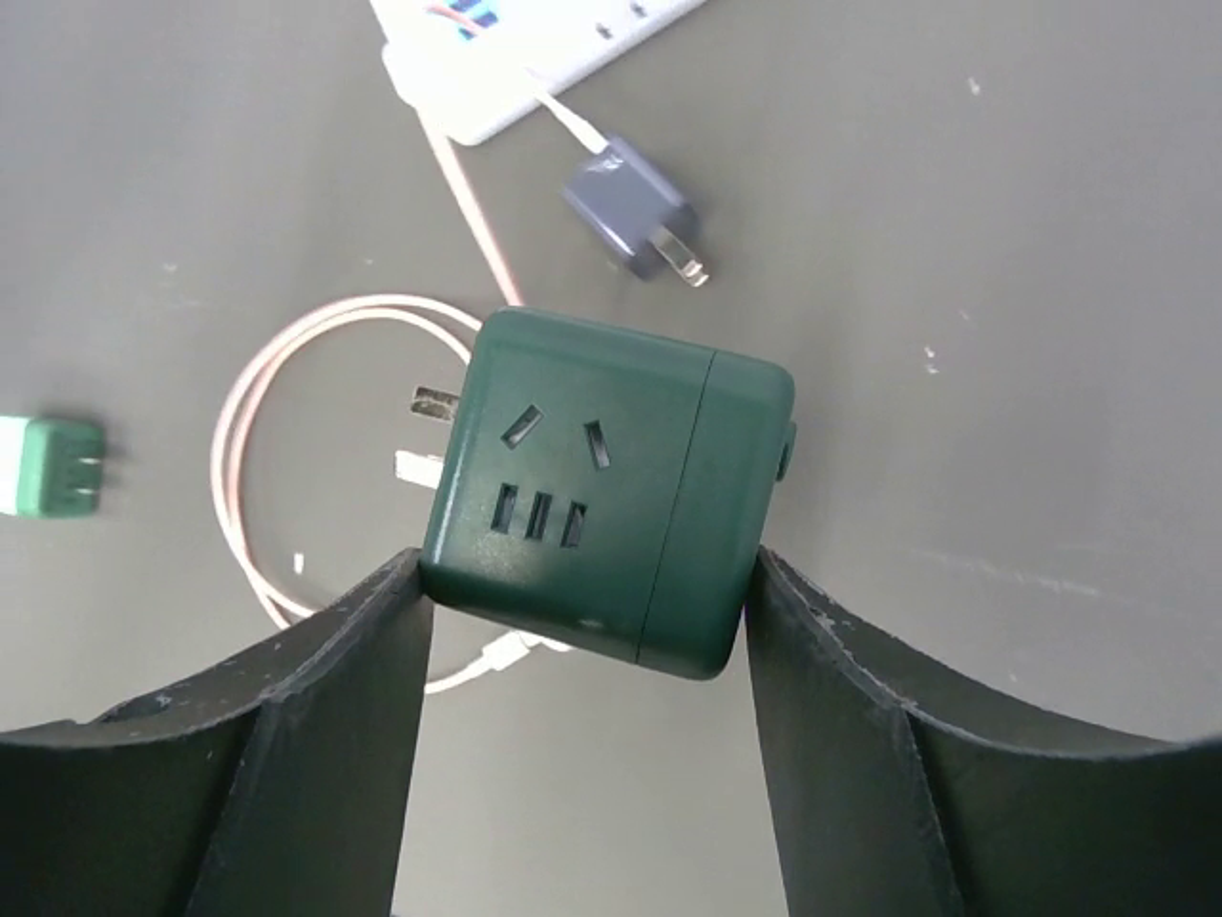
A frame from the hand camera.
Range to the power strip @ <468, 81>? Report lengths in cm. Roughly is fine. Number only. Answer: 25
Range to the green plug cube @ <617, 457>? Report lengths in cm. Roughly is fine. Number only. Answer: 13
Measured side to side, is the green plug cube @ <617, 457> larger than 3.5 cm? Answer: yes
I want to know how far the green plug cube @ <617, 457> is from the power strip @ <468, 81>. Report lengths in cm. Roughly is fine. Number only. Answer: 18
